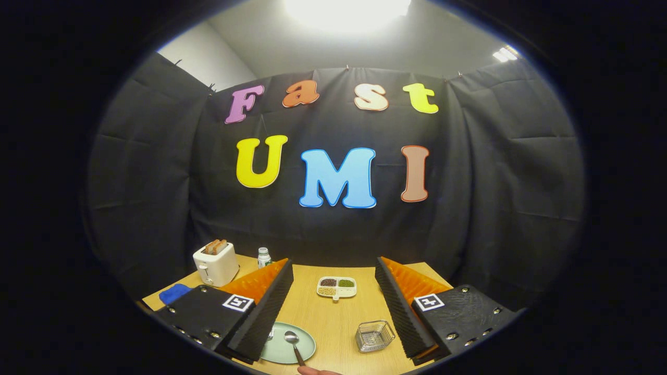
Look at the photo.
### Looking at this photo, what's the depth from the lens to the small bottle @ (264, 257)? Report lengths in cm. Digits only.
54.8

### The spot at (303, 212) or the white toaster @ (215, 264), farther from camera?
spot at (303, 212)

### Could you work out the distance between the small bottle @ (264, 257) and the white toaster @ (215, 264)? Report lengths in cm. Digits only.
19.6

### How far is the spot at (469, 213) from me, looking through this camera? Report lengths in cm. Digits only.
67.1

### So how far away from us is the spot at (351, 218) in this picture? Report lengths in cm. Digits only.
74.3

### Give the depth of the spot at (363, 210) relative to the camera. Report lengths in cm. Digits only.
73.8

